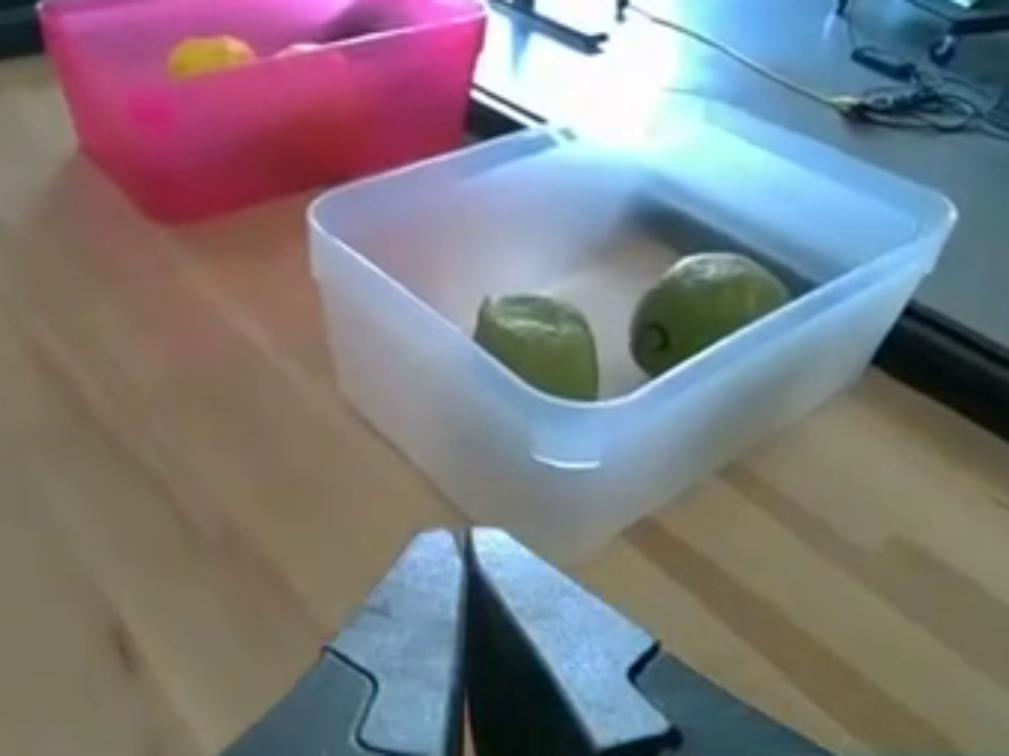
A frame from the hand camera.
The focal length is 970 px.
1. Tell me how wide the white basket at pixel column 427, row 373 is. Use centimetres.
approx. 13.5 centimetres
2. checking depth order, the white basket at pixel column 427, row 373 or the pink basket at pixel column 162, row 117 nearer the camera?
the white basket
